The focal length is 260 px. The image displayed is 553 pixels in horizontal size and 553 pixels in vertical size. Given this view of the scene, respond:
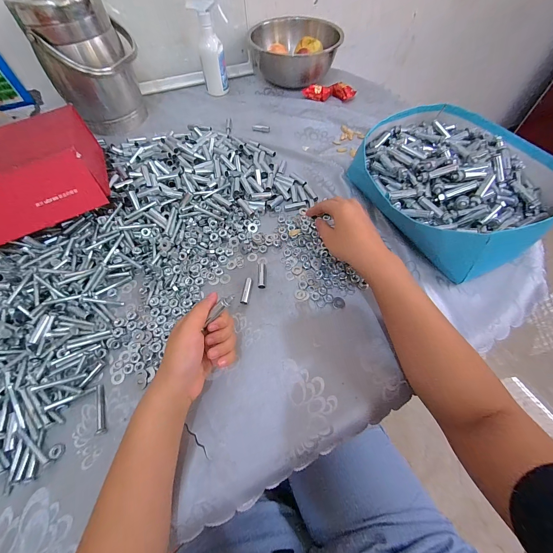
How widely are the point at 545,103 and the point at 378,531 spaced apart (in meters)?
2.11

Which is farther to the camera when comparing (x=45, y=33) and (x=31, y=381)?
(x=45, y=33)

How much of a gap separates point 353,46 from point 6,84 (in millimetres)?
949

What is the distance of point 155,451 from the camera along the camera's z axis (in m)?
0.24

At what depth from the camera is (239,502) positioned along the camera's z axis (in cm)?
27.5

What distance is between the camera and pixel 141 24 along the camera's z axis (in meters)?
0.62

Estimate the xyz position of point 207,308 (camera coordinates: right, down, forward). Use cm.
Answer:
(-7.5, 3.5, 28.4)

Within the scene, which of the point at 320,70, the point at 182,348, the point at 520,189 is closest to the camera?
the point at 182,348

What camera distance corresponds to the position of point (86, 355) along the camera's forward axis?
331mm

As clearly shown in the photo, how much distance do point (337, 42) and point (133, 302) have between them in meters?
0.77

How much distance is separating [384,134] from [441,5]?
3.267 feet

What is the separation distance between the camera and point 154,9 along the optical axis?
2.016ft

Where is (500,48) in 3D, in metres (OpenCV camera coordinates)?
(1.063, -1.083, 1.241)

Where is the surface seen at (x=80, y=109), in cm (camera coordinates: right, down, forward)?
(-41.7, -35.5, 55.7)

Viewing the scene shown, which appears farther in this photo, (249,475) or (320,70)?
(320,70)

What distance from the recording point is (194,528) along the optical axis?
262mm

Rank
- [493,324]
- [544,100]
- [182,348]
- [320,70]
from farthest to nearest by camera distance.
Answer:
[544,100], [320,70], [493,324], [182,348]

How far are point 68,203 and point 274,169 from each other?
1.192 feet

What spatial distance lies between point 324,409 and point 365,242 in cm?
20.5

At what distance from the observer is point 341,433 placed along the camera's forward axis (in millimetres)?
300

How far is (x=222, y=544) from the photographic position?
1.249ft

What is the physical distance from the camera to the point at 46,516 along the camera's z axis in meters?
0.26

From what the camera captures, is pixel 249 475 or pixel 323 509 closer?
pixel 249 475
